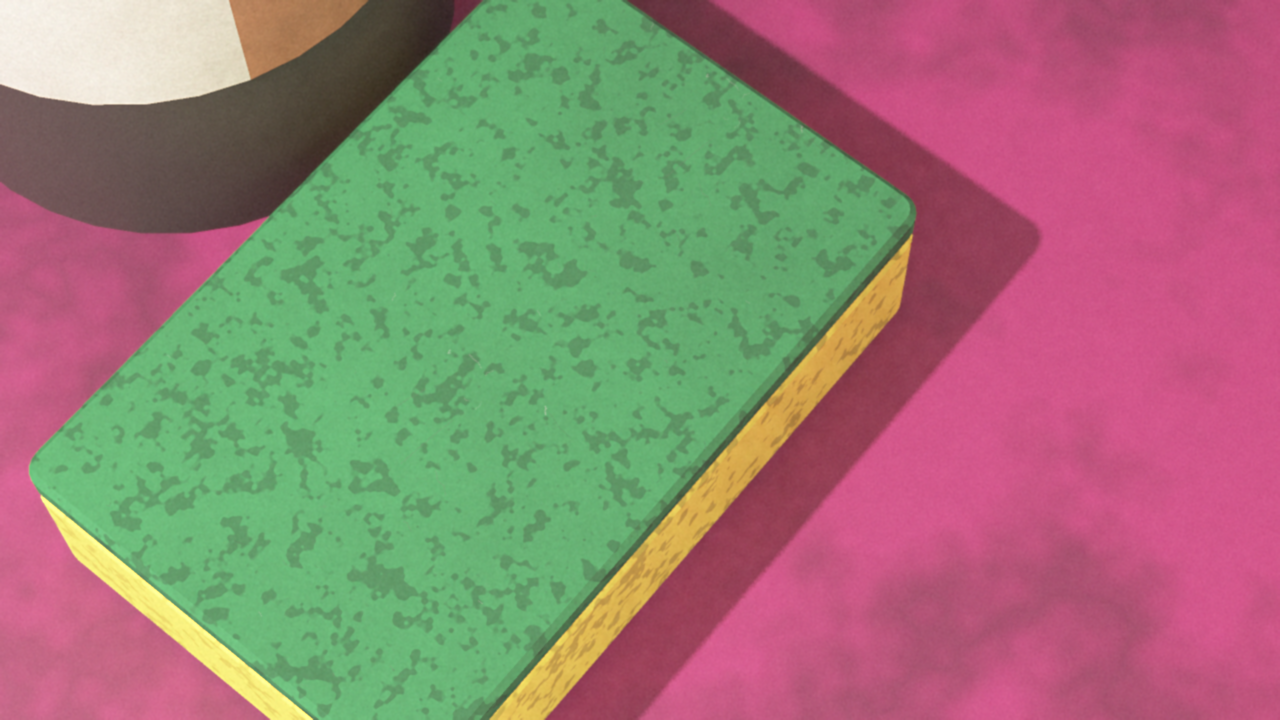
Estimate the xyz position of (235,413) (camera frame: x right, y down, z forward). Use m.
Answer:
(-0.056, 0.007, 0.367)

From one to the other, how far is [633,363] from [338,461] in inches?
1.70

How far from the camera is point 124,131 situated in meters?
0.385

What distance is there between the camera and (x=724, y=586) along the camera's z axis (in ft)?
1.275

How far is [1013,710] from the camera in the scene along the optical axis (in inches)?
14.97

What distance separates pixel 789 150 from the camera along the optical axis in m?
0.383

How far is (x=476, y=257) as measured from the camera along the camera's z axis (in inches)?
14.82

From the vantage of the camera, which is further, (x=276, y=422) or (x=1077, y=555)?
(x=1077, y=555)

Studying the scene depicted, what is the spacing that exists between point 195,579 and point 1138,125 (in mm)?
167

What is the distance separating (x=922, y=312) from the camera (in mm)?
407

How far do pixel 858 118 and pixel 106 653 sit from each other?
144mm

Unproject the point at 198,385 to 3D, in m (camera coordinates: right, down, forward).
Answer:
(-0.062, 0.004, 0.368)

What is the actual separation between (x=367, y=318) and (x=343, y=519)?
0.030 m

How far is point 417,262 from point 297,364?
2.3cm

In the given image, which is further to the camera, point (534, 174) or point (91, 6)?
point (534, 174)

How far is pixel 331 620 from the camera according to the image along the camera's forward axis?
35.4 centimetres

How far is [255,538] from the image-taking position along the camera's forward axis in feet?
1.177

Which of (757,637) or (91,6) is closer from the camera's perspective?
(91,6)

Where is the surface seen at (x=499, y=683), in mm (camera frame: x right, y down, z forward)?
(-19, 43, 350)

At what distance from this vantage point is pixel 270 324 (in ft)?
1.222

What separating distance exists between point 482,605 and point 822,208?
0.076 metres
